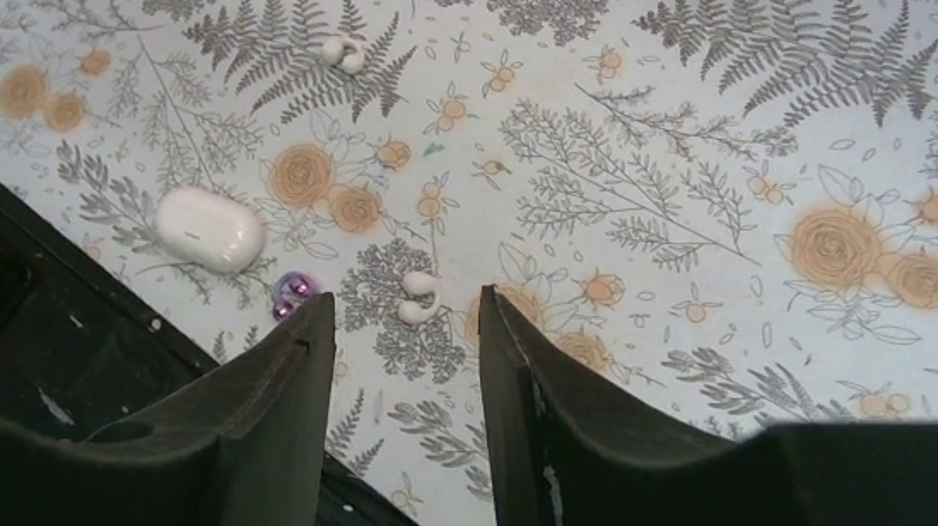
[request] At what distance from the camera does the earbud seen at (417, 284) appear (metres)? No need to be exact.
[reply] The earbud seen at (417, 284) sits about 0.36 m away.
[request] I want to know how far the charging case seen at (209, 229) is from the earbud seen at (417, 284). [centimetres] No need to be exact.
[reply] They're about 12 cm apart.
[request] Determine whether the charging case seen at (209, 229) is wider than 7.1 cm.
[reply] No.
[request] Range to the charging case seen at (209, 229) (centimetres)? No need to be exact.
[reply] 37 cm.
